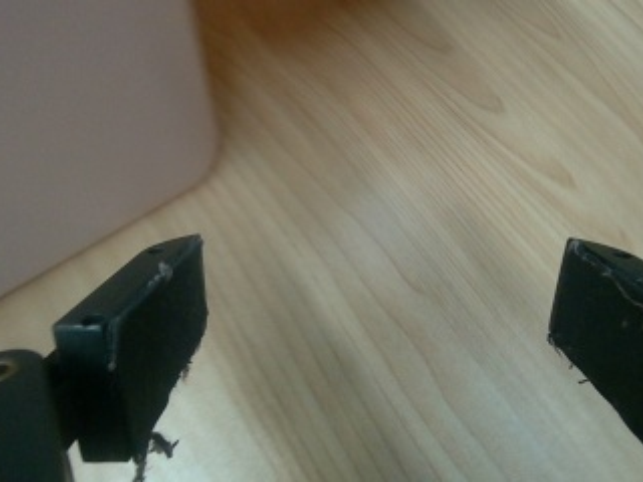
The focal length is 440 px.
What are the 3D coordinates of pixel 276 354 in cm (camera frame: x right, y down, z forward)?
(-1.7, 4.3, 16.7)

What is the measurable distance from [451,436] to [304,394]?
5.8 centimetres

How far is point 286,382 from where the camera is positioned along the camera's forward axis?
164 millimetres

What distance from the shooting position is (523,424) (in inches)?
6.54

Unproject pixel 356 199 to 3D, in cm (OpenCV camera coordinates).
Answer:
(1.6, -1.8, 19.2)

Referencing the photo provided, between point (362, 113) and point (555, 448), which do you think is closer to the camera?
point (555, 448)

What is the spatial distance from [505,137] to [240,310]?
14.9cm

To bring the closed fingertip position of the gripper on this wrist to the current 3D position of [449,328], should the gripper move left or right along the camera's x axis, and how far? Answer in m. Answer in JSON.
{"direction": "right", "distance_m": 0.040}

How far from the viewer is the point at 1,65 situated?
0.10 metres

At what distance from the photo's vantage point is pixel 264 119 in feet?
0.66

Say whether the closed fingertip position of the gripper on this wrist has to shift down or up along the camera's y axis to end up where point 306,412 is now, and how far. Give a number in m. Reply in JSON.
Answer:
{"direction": "down", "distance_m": 0.057}

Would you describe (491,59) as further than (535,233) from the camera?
Yes

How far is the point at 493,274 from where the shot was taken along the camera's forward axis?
18.6 cm

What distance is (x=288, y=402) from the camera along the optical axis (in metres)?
0.16

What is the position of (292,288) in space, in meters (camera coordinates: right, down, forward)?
(-0.012, 0.019, 0.176)

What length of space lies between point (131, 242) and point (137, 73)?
0.242 ft

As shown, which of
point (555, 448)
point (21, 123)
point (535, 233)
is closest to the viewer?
point (21, 123)

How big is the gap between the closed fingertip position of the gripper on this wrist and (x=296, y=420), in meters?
0.08

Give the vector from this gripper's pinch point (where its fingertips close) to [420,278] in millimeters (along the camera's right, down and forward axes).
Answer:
(29, 9, 70)

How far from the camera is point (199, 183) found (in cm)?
18.8

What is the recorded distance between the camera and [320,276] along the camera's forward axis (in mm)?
179

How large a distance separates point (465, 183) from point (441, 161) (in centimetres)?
1.5

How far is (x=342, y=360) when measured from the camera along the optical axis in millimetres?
168

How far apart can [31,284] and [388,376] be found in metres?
0.14

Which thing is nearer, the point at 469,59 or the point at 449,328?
the point at 449,328

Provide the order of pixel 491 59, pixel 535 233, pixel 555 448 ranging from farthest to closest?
pixel 491 59, pixel 535 233, pixel 555 448
